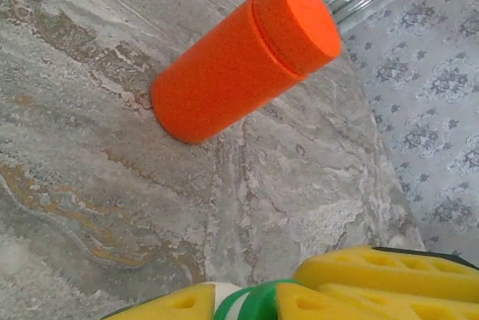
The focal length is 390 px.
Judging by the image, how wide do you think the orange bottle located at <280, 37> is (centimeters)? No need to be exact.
5
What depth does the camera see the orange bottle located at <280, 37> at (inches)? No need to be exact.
7
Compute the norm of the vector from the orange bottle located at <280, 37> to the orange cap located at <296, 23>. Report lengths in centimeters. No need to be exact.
1
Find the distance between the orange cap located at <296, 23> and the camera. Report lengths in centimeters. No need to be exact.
18
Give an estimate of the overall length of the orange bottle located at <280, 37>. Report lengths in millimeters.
116
